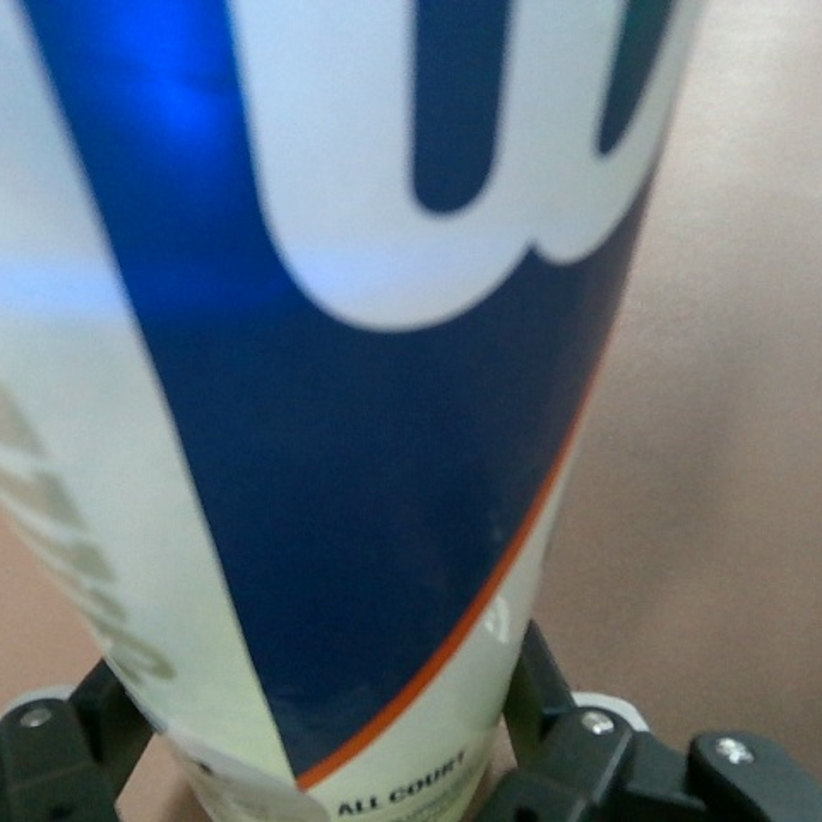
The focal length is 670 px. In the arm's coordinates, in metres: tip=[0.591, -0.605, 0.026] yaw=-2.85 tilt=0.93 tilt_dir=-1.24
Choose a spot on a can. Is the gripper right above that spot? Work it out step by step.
Can: pixel (338, 343)
Where the gripper would land: (346, 710)
Error right in the image ≈ 0.015 m
Error up in the image ≈ -0.035 m, ignoring height (the point only appears above the landing spot because of the viewpoint)
Image right, in the arm's axes = (cos(yaw), sin(yaw)) = (cos(-2.85), sin(-2.85)) = (-0.958, -0.287)
Image up, in the arm's axes = (-sin(yaw), cos(yaw)) = (0.287, -0.958)
Move = error right * image right + error up * image up = 0.015 * (-0.958, -0.287) + (-0.035) * (0.287, -0.958) = (-0.024, 0.029) m
Target = tip + move = (0.591, -0.605) + (-0.024, 0.029) = (0.567, -0.576) m
Length of the move = sqrt((-0.024)^2 + 0.029^2) = 0.038 m
Lined up (within 0.02 m)? 0.038 >= 0.02, so no
